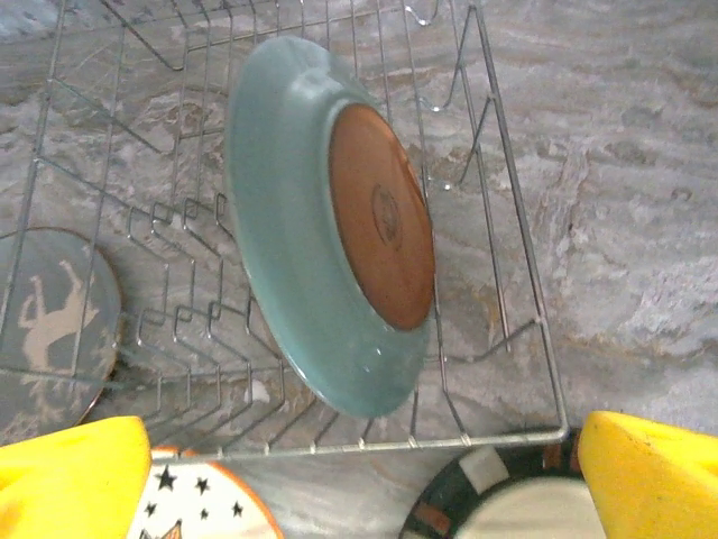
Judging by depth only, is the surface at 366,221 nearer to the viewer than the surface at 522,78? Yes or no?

Yes.

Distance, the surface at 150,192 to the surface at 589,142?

0.411 metres.

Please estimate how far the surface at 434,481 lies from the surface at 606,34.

0.419 metres.

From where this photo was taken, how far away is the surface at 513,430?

0.314 metres.

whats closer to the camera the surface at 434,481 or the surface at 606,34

The surface at 434,481.

